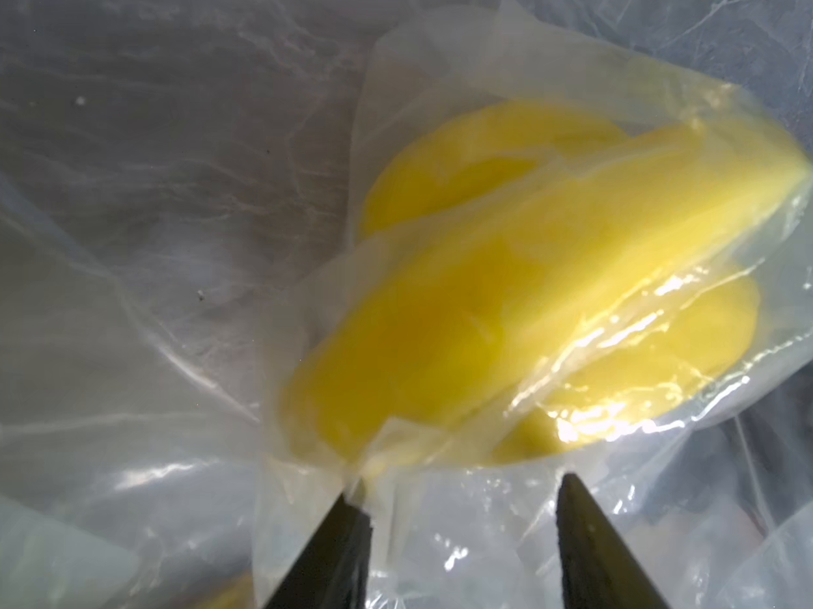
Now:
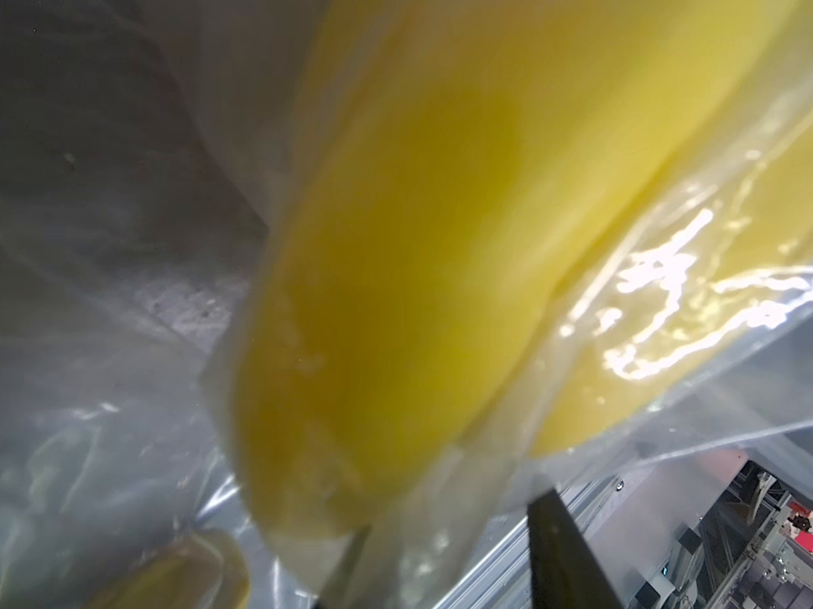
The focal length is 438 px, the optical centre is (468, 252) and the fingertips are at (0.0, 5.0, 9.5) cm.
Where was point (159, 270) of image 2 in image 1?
[247, 366]
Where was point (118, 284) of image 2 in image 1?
[219, 374]
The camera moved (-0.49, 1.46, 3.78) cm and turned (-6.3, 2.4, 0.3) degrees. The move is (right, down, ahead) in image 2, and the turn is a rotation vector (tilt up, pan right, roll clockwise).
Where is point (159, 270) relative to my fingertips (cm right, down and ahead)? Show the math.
Same point in image 1: (247, 366)
Lens distortion: small
Without the rotation = (247, 366) rotated by (6.3, -2.4, -0.3) degrees = (229, 319)
Parallax in x = 229 - 159 = 70 px
Pixels from centre = 229 - 468 = -239 px
Depth = (focal length * move right - pixels from centre * move ahead) / parallax = (438 * (-0.49) - (-239) * 3.78) / 70 = (-214.62 - (-903.42)) / 70 = 688.8 / 70 = 9.8 cm
Right of the camera = (x - centre x) * depth / focal length = (159 - 468) * 9.8 / 438 = -6.9 cm
Down from the camera = (y - centre y) * depth / focal length = (270 - 252) * 9.8 / 438 = 0.4 cm
Offset = (right, down, depth) - fingertips = (-6.9, 0.4, 9.8) - (0.0, 5.0, 9.5) = (-6.9, -4.6, 0.3) cm
Would the fingertips close on that exact spot? no
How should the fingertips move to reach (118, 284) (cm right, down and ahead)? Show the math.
Same point in image 1: (219, 374)
Lens distortion: small
Without the rotation = (219, 374) rotated by (6.3, -2.4, -0.3) degrees = (201, 327)
Parallax in x = 201 - 118 = 83 px
Pixels from centre = 201 - 468 = -267 px
Depth = (focal length * move right - pixels from centre * move ahead) / parallax = (438 * (-0.49) - (-267) * 3.78) / 83 = (-214.62 - (-1009.26)) / 83 = 794.64 / 83 = 9.6 cm
Right of the camera = (x - centre x) * depth / focal length = (118 - 468) * 9.6 / 438 = -7.7 cm
Down from the camera = (y - centre y) * depth / focal length = (284 - 252) * 9.6 / 438 = 0.7 cm
Offset = (right, down, depth) - fingertips = (-7.7, 0.7, 9.6) - (0.0, 5.0, 9.5) = (-7.7, -4.3, 0.1) cm
Would the fingertips close on that exact spot? no
